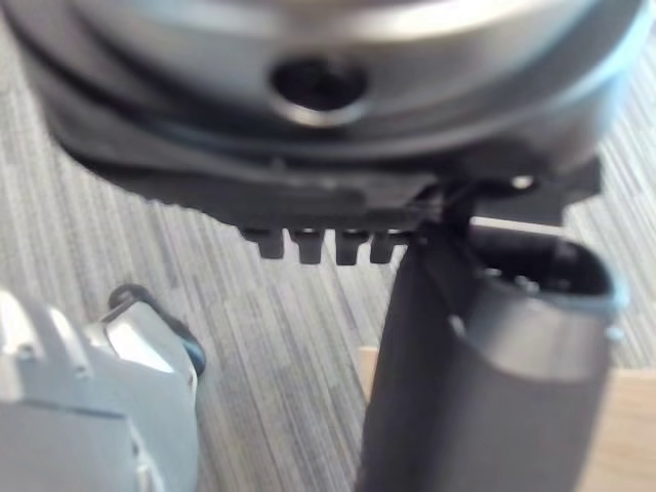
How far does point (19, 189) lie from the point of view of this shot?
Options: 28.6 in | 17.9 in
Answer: 17.9 in
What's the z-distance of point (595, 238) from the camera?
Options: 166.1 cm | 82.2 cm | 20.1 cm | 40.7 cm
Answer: 82.2 cm
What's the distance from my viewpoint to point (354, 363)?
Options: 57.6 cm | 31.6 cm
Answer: 57.6 cm
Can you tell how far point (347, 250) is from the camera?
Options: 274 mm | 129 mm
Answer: 129 mm
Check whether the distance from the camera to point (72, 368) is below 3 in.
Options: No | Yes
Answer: No
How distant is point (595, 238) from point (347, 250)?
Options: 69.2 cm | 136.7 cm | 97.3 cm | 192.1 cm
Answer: 97.3 cm
